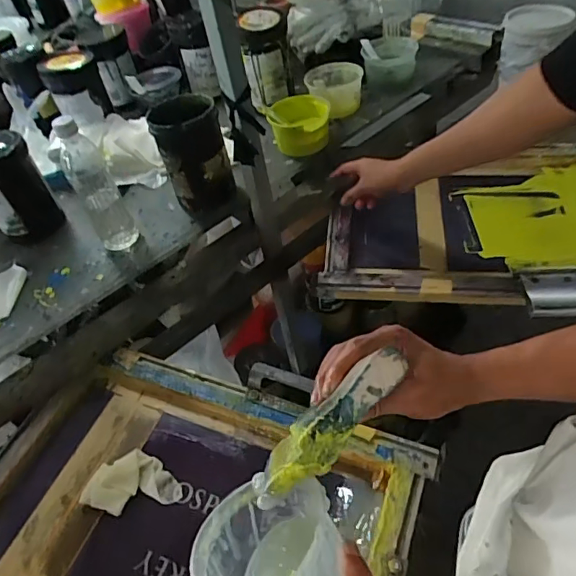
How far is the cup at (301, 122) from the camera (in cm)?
90.3
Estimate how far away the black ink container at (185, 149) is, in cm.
80.3
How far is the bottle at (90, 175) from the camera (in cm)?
75.3
